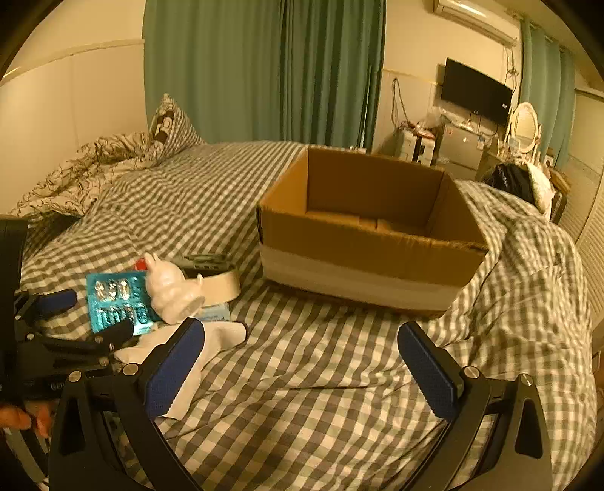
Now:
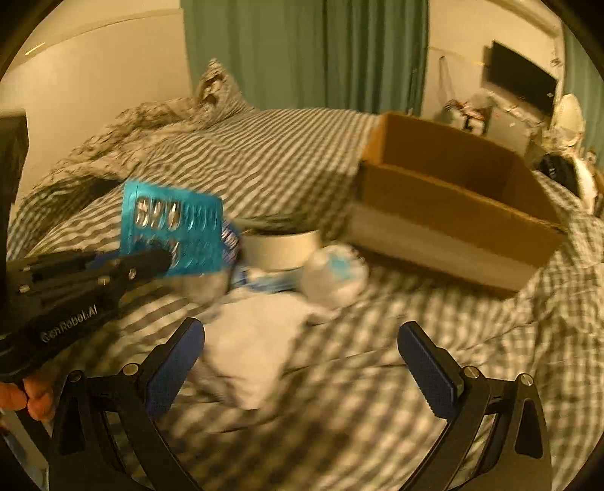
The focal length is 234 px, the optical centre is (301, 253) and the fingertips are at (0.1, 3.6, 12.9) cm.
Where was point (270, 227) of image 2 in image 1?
[198, 266]
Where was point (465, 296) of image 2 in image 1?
[382, 321]
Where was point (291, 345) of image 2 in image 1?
[211, 370]
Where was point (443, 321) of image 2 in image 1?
[358, 347]
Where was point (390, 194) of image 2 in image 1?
[285, 236]
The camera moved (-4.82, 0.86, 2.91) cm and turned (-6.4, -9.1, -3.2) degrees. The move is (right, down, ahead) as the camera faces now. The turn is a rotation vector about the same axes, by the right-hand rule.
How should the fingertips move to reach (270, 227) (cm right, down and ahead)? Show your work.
Match in image 1: (198, 266)
Lens distortion: too large to triangulate
Depth by eye ≈ 24.9 cm
Right of the camera = (x − centre x) × depth / focal length = (270 − 301) × 24.9 / 234 = -3.3 cm
Down from the camera = (y − centre y) × depth / focal length = (227 − 253) × 24.9 / 234 = -2.8 cm
From the fingertips = (right, down, depth) − fingertips = (-3.3, -2.8, 24.9) − (0.1, 3.6, 12.9) = (-3.4, -6.4, 12.0) cm
Between the fingers? no
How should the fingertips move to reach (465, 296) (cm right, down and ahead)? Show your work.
Match in image 1: (382, 321)
Lens distortion: too large to triangulate
Depth by eye ≈ 19.3 cm
Right of the camera ≈ 16.8 cm
Down from the camera ≈ 4.4 cm
From the fingertips = (right, down, depth) − fingertips = (16.8, 4.4, 19.3) − (0.1, 3.6, 12.9) = (16.7, 0.8, 6.4) cm
Between the fingers? no
